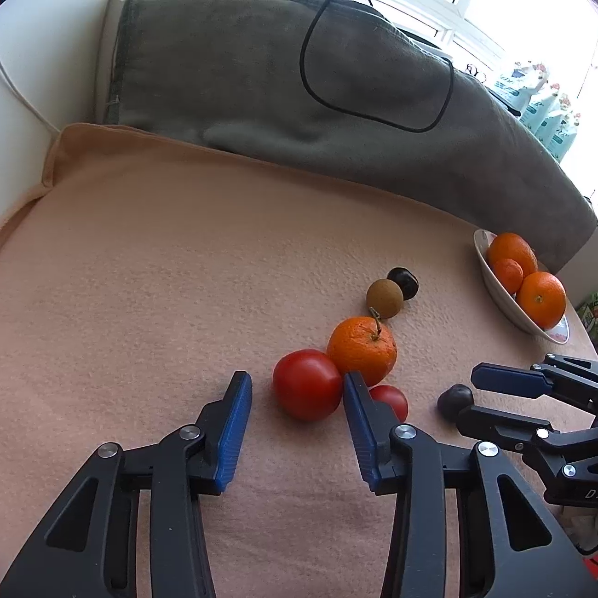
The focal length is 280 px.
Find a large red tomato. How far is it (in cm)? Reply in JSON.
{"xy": [307, 381], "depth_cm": 11.3}
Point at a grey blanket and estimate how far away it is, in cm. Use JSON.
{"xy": [209, 73], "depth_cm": 19.0}
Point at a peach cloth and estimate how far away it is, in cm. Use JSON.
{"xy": [163, 267], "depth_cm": 15.4}
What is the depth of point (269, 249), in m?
0.191
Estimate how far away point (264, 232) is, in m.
0.201
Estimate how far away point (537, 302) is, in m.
0.205
